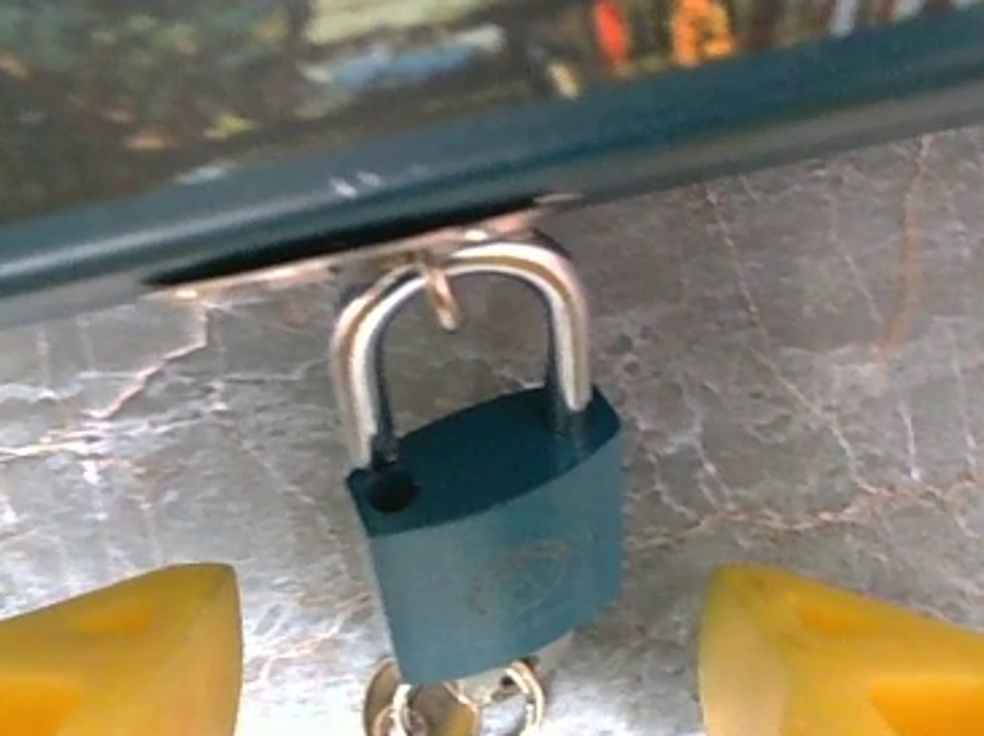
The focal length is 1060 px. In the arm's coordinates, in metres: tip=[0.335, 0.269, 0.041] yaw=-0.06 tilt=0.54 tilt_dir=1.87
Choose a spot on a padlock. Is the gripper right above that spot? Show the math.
Padlock: at (492, 510)
Spot straight below the gripper: (473, 614)
Error right in the picture ≈ 0.003 m
Error up in the picture ≈ 0.011 m
Picture right, in the arm's axes = (cos(yaw), sin(yaw)) = (cos(-0.06), sin(-0.06)) = (0.998, -0.060)
Picture up, in the arm's axes = (-sin(yaw), cos(yaw)) = (0.060, 0.998)
Move = error right · picture right + error up · picture up = 0.003 · (0.998, -0.060) + 0.011 · (0.060, 0.998) = (0.004, 0.011) m
Target = tip + move = (0.335, 0.269) + (0.004, 0.011) = (0.339, 0.280) m
Distance to move = √(0.004² + 0.011²) = 0.012 m
Lined up (within 0.02 m)? 0.012 < 0.02, so yes
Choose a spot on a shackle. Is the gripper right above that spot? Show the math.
Shackle: at (532, 260)
Spot straight below the gripper: (473, 614)
Error right in the picture ≈ 0.007 m
Error up in the picture ≈ 0.031 m
Picture right, in the arm's axes = (cos(yaw), sin(yaw)) = (cos(-0.06), sin(-0.06)) = (0.998, -0.060)
Picture up, in the arm's axes = (-sin(yaw), cos(yaw)) = (0.060, 0.998)
Move = error right · picture right + error up · picture up = 0.007 · (0.998, -0.060) + 0.031 · (0.060, 0.998) = (0.009, 0.031) m
Target = tip + move = (0.335, 0.269) + (0.009, 0.031) = (0.344, 0.300) m
Distance to move = √(0.009² + 0.031²) = 0.032 m
Lined up (within 0.02 m)? 0.032 ≥ 0.02, so no
